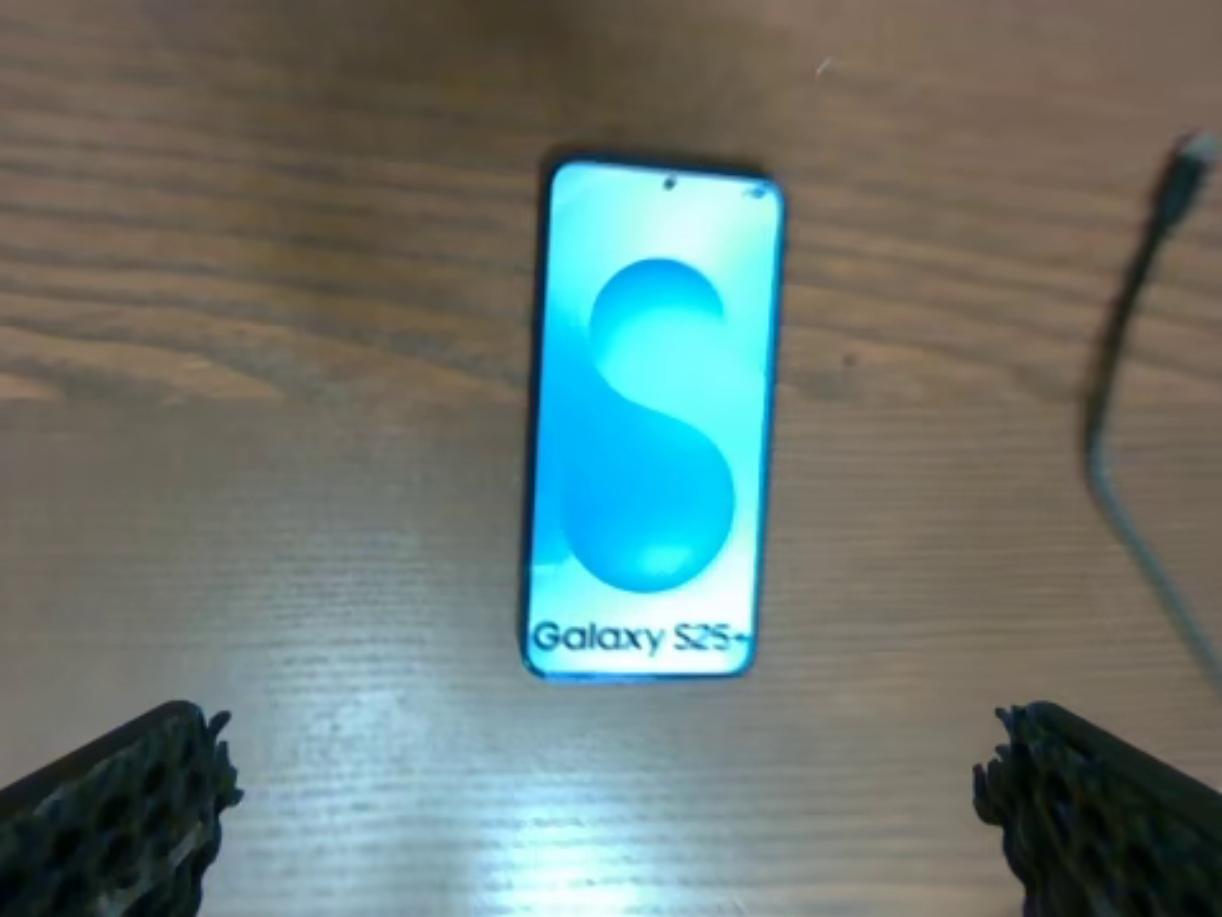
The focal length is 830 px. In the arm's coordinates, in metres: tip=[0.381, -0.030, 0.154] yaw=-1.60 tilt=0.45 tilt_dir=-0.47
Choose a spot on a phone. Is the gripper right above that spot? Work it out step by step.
Phone: pixel (660, 233)
Going straight down, the gripper lands at: (489, 542)
Offset right in the picture: about 0.050 m
Offset up in the picture: about 0.095 m
Picture right, in the arm's axes = (cos(yaw), sin(yaw)) = (cos(-1.60), sin(-1.60)) = (-0.029, -1.000)
Picture up, in the arm's axes = (-sin(yaw), cos(yaw)) = (1.000, -0.029)
Move = offset right * picture right + offset up * picture up = 0.050 * (-0.029, -1.000) + 0.095 * (1.000, -0.029) = (0.094, -0.053) m
New position = tip + move = (0.381, -0.030) + (0.094, -0.053) = (0.475, -0.083) m
Length of the move = sqrt(0.094^2 + (-0.053)^2) = 0.108 m
Lined up (within 0.02 m)? 0.108 >= 0.02, so no
